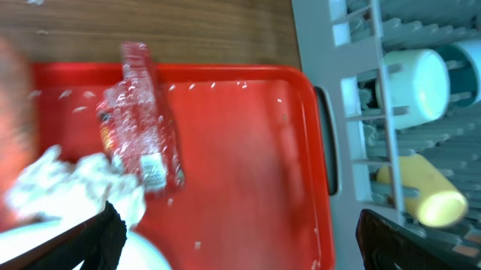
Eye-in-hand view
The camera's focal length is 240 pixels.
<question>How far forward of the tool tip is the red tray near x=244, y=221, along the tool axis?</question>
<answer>13.1 cm</answer>
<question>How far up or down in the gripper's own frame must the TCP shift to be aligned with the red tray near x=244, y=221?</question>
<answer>down: 13.3 cm</answer>
